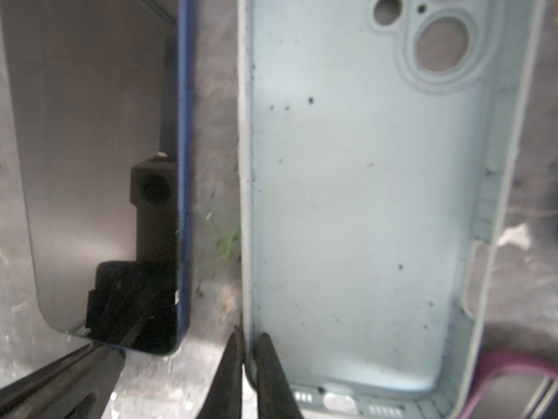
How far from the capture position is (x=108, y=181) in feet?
0.295

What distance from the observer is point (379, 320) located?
0.090 meters

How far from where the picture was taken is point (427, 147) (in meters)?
0.081

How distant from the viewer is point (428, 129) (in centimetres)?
8.0

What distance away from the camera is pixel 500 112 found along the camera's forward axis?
0.077 metres

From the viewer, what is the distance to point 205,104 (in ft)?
0.271

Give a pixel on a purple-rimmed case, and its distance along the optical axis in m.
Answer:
(525, 362), 0.086 m

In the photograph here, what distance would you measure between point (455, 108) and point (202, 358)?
128mm

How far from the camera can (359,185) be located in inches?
3.29

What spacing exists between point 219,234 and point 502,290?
0.325 ft

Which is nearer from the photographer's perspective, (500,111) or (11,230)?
(500,111)

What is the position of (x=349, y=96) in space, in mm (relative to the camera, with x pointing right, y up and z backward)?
(22, 34, -79)

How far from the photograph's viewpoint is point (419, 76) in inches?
3.06

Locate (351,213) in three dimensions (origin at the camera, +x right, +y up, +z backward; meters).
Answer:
(0.024, -0.001, -0.085)

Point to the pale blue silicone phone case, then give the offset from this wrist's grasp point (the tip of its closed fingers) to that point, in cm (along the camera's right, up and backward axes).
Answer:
[358, 217], offset (4.0, 4.8, 0.8)

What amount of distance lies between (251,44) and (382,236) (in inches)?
2.95
